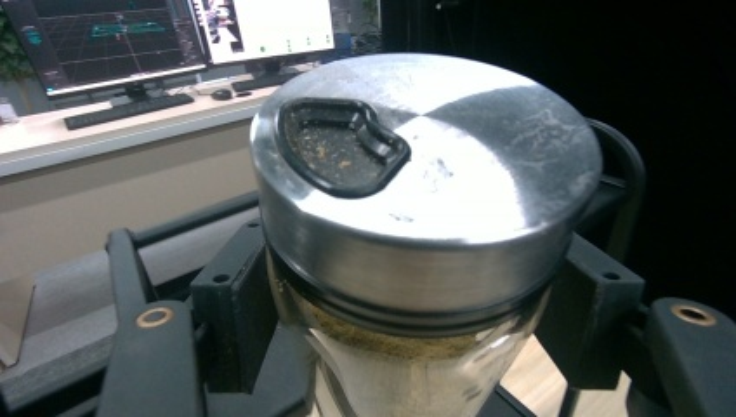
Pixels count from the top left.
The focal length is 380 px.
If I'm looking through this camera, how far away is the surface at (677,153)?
roughly 79.5 cm
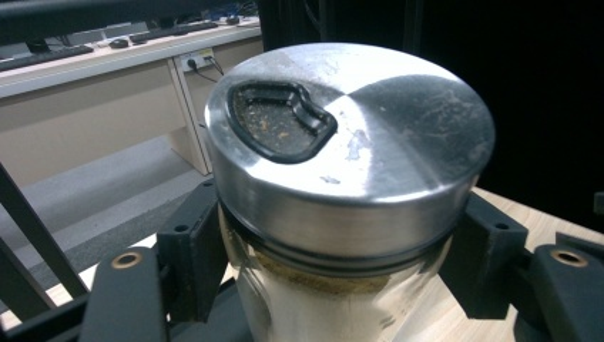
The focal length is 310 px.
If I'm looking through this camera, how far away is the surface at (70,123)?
roughly 124.0 cm
